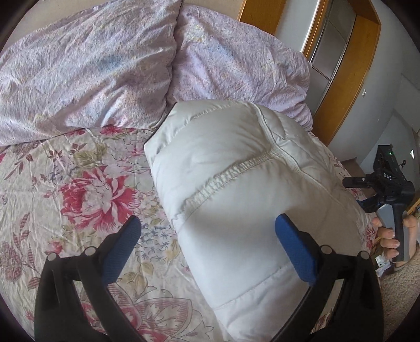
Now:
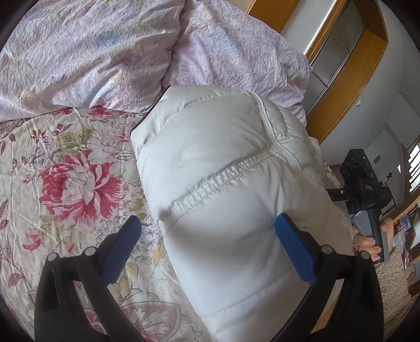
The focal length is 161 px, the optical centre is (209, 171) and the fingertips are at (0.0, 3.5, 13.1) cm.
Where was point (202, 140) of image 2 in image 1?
[207, 147]
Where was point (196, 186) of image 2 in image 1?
[204, 185]
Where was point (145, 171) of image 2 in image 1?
[158, 178]
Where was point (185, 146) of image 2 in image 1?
[193, 153]
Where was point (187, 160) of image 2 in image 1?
[195, 165]
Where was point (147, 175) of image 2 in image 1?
[160, 182]
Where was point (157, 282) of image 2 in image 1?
[170, 280]
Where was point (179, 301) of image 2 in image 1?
[191, 297]
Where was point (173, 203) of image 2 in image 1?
[185, 201]
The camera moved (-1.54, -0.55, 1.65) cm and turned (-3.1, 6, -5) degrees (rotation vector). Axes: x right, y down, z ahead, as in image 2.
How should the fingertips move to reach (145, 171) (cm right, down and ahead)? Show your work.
Match in image 1: (158, 178)
Lens distortion: too large to triangulate
Estimated depth ~ 14.9 cm
Right of the camera ~ -6.3 cm
Down from the camera ~ 0.0 cm
Offset = (right, down, depth) - fingertips = (-6.3, 0.0, 14.9) - (0.0, 3.5, 13.1) = (-6.3, -3.5, 1.8) cm
Would the fingertips close on that exact spot? no
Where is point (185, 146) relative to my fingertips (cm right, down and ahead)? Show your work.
Match in image 1: (193, 153)
Lens distortion: small
Without the rotation = (193, 153) rotated by (3.1, -6, 5) degrees = (178, 142)
Disparity in x = 178 - 185 = -7 px, too small to triangulate
Estimated depth ~ 13.5 cm
Right of the camera = (x - centre x) * depth / focal length = (185 - 209) * 13.5 / 161 = -2.0 cm
Down from the camera = (y - centre y) * depth / focal length = (146 - 171) * 13.5 / 161 = -2.1 cm
Offset = (right, down, depth) - fingertips = (-2.0, -2.1, 13.5) - (0.0, 3.5, 13.1) = (-2.0, -5.6, 0.4) cm
Would the fingertips close on that exact spot? no
